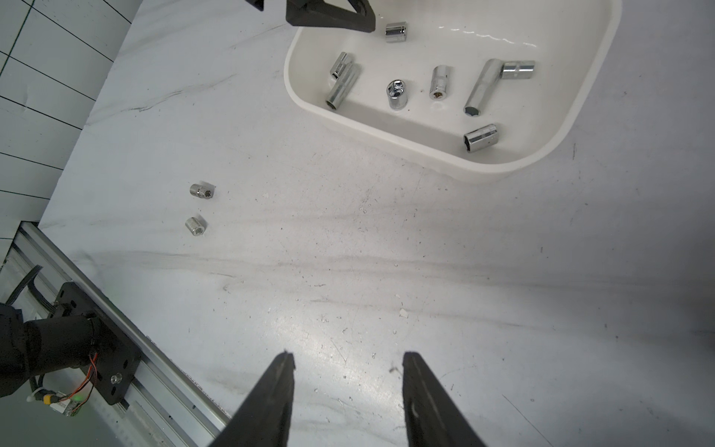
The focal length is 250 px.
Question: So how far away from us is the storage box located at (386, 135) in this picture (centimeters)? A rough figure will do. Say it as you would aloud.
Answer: twenty centimetres

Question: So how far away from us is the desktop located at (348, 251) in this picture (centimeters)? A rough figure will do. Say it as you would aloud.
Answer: twenty-seven centimetres

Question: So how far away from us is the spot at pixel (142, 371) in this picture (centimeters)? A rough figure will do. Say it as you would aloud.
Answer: thirty-three centimetres

